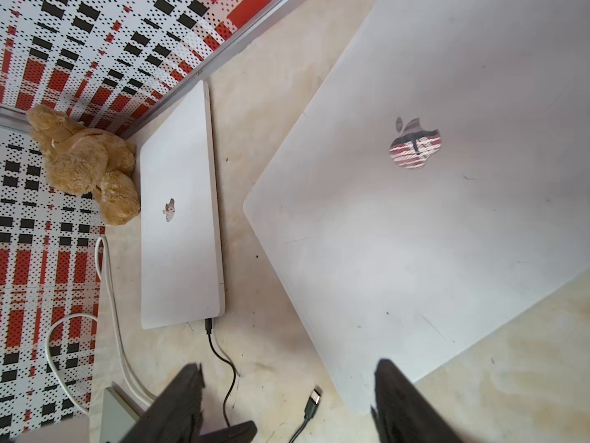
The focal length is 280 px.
So how far away from us is pixel (406, 145) in this picture?
[A] 8in
[B] 5in
Answer: A
What's the distance from my viewpoint to pixel (225, 31)?
[A] 25in
[B] 17in
Answer: B
i need the depth for pixel (238, 294)
[A] 12in
[B] 7in
[C] 4in
Answer: A
I need to know if pixel (302, 0) is closer than 18in to the camera.
[A] No
[B] Yes
Answer: B
Find the depth of pixel (59, 359).
[A] 6in
[B] 11in
[C] 24in
Answer: C
From where this photo was taken, how far away is pixel (56, 264)?
[A] 93in
[B] 182in
[C] 24in
[D] 47in
Answer: C
